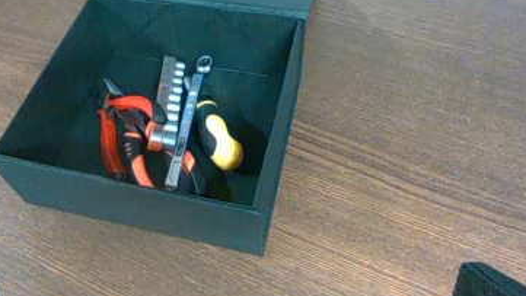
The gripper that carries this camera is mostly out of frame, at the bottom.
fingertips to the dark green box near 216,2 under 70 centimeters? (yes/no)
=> Yes
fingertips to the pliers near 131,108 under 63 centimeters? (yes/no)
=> Yes
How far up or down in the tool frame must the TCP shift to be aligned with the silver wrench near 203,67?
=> 7.5 centimeters down
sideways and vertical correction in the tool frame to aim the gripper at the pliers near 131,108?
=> 8.2 centimeters left / 9.9 centimeters down
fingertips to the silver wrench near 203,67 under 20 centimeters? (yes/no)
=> No
